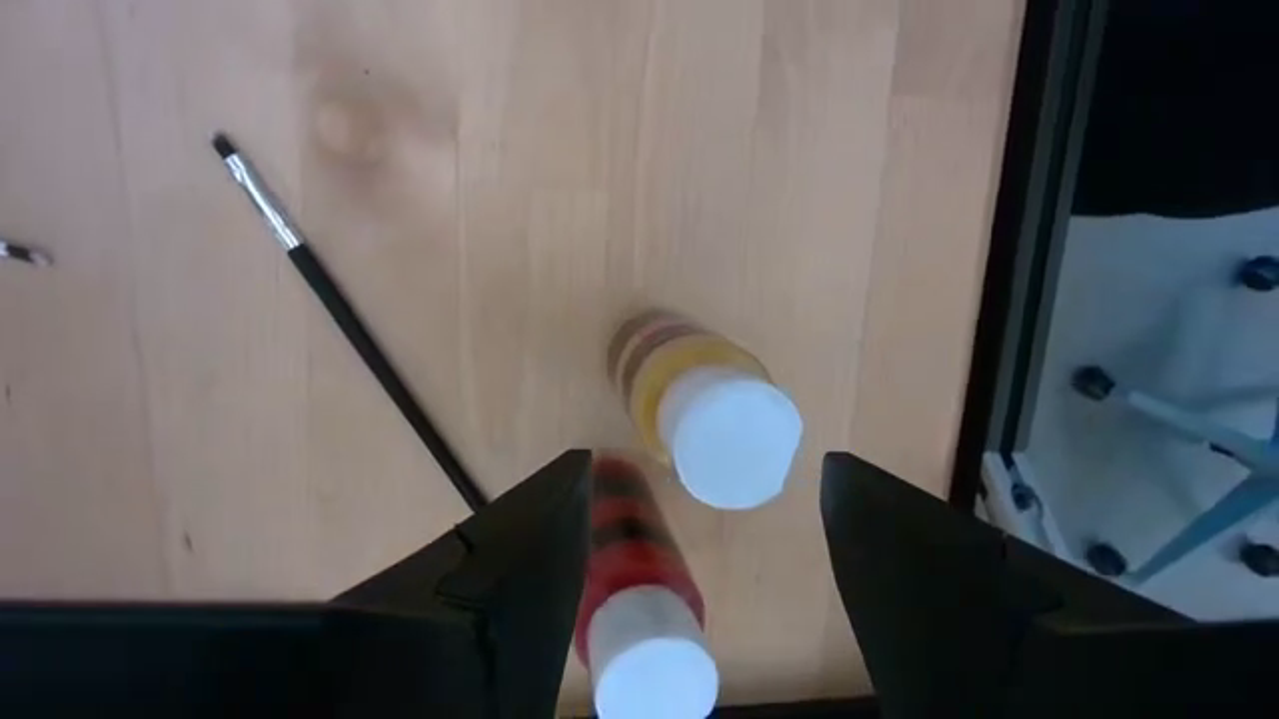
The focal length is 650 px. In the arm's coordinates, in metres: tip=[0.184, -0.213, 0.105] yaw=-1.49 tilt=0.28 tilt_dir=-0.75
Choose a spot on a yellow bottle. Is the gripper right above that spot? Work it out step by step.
Yellow bottle: at (704, 406)
Going straight down, the gripper lands at: (671, 440)
Error right in the picture ~ 0.006 m
Error up in the picture ~ 0.008 m
Picture right, in the arm's axes = (cos(yaw), sin(yaw)) = (cos(-1.49), sin(-1.49)) = (0.081, -0.997)
Picture up, in the arm's axes = (-sin(yaw), cos(yaw)) = (0.997, 0.081)
Move = error right * picture right + error up * picture up = 0.006 * (0.081, -0.997) + 0.008 * (0.997, 0.081) = (0.008, -0.005) m
Goal = tip + move = (0.184, -0.213) + (0.008, -0.005) = (0.192, -0.218) m
Length of the move = sqrt(0.008**2 + (-0.005)**2) = 0.009 m
Lined up (within 0.02 m)? 0.009 < 0.02, so yes
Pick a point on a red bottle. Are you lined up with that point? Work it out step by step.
Red bottle: at (638, 588)
Going straight down, the gripper lands at: (671, 440)
Error right in the picture ~ -0.004 m
Error up in the picture ~ -0.039 m
Picture right, in the arm's axes = (cos(yaw), sin(yaw)) = (cos(-1.49), sin(-1.49)) = (0.081, -0.997)
Picture up, in the arm's axes = (-sin(yaw), cos(yaw)) = (0.997, 0.081)
Move = error right * picture right + error up * picture up = -0.004 * (0.081, -0.997) + (-0.039) * (0.997, 0.081) = (-0.039, 0.001) m
Goal = tip + move = (0.184, -0.213) + (-0.039, 0.001) = (0.145, -0.212) m
Length of the move = sqrt((-0.039)**2 + 0.001**2) = 0.039 m
Lined up (within 0.02 m)? 0.039 >= 0.02, so no
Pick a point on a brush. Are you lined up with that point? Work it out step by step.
Brush: at (352, 328)
Going straight down, the gripper lands at: (671, 440)
Error right in the picture ~ -0.081 m
Error up in the picture ~ 0.017 m
Picture right, in the arm's axes = (cos(yaw), sin(yaw)) = (cos(-1.49), sin(-1.49)) = (0.081, -0.997)
Picture up, in the arm's axes = (-sin(yaw), cos(yaw)) = (0.997, 0.081)
Move = error right * picture right + error up * picture up = -0.081 * (0.081, -0.997) + 0.017 * (0.997, 0.081) = (0.010, 0.082) m
Goal = tip + move = (0.184, -0.213) + (0.010, 0.082) = (0.194, -0.131) m
Length of the move = sqrt(0.010**2 + 0.082**2) = 0.083 m
Lined up (within 0.02 m)? 0.083 >= 0.02, so no
